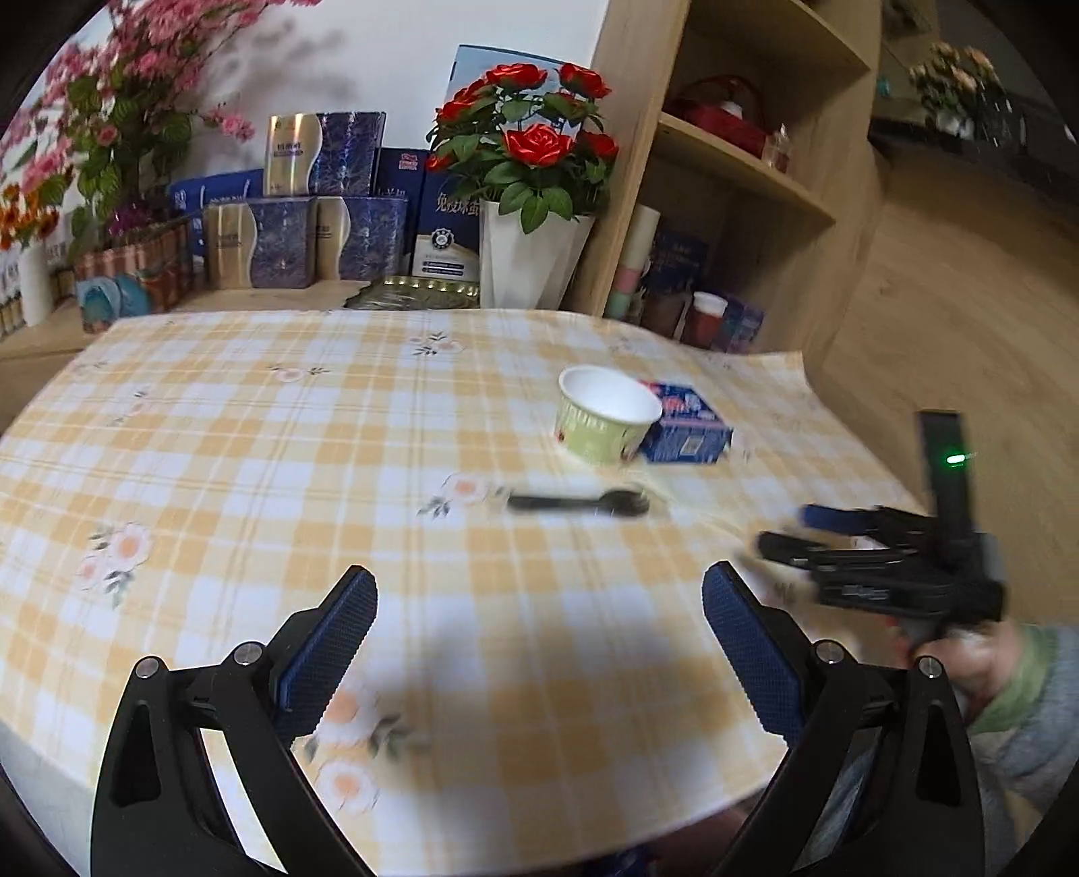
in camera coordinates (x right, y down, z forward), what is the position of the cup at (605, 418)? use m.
(0.050, -0.022, 0.297)
